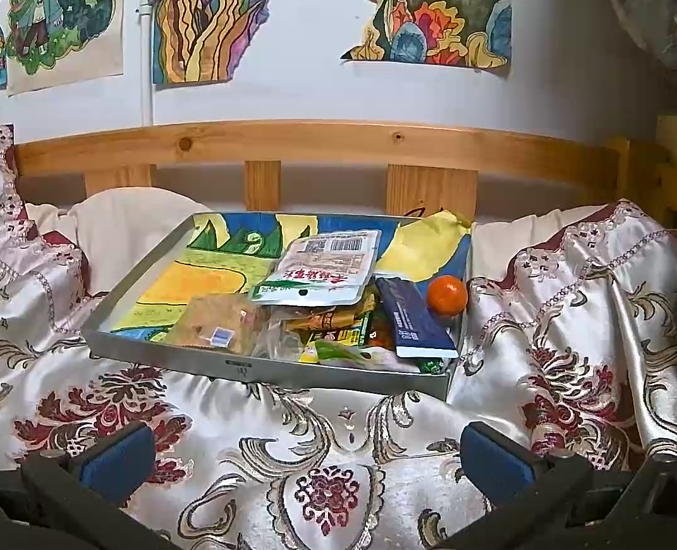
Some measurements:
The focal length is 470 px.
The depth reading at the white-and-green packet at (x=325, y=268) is 43 cm.
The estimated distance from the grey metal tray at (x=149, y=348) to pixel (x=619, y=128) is 68 cm.
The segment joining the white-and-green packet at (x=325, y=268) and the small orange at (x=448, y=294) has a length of 12 cm.
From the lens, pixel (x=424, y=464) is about 24 cm away.
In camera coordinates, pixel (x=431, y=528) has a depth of 21 cm.
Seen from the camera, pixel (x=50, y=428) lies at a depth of 31 cm.
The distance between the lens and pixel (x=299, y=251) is 49 cm.
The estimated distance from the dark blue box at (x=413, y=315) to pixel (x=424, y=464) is 15 cm.
